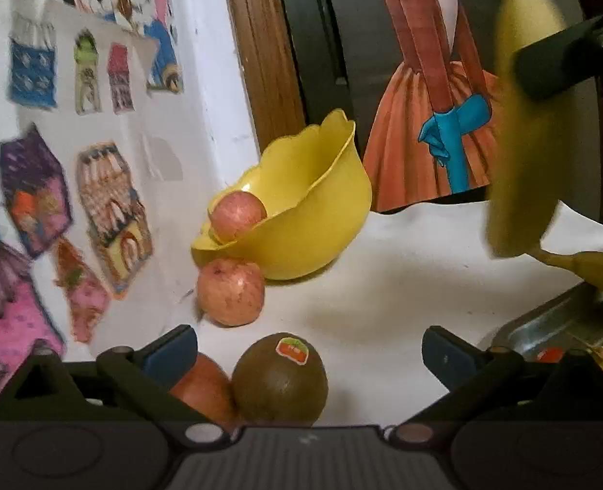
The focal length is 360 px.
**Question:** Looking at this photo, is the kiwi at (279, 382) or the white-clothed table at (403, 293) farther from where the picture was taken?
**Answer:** The white-clothed table.

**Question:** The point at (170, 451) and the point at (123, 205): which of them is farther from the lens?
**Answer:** The point at (123, 205).

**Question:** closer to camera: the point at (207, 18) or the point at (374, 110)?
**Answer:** The point at (207, 18).

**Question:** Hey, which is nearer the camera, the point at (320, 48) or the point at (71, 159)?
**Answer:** The point at (71, 159).

